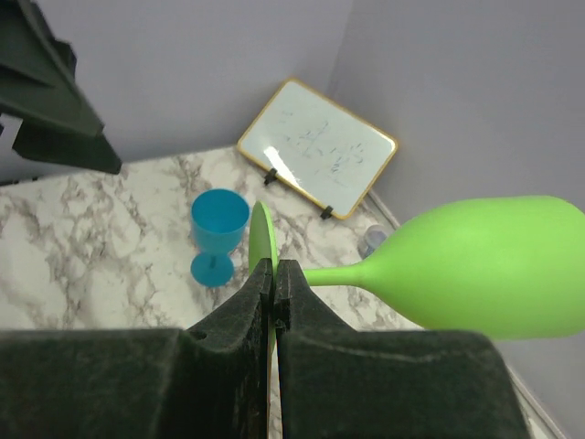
Q: Of the two, the spot at pixel column 37, row 112 and the spot at pixel column 281, row 251, which is closest to the camera?
A: spot at pixel column 37, row 112
Q: Verify: the spot at pixel column 314, row 304 has smaller depth from the camera than the spot at pixel column 58, row 61. Return a boolean.
A: true
Q: Q: distance between the spot at pixel column 531, row 210 and the spot at pixel column 314, row 304 in inches? Leave out the unit.
A: 5.1
Q: Ranking the spot at pixel column 164, row 223 and the spot at pixel column 531, row 210 by distance from the camera, which comes out farther?
A: spot at pixel column 164, row 223
Q: From the spot at pixel column 164, row 223, how far is the spot at pixel column 550, row 332 in inches? Leave out the unit.
A: 24.6
Q: Is the spot at pixel column 550, row 332 out past 5 in from the camera? Return a boolean.
A: true
Q: What is the true 3D distance from the spot at pixel column 281, row 251 to the spot at pixel column 37, row 112 in inches? Leave out the unit.
A: 20.5
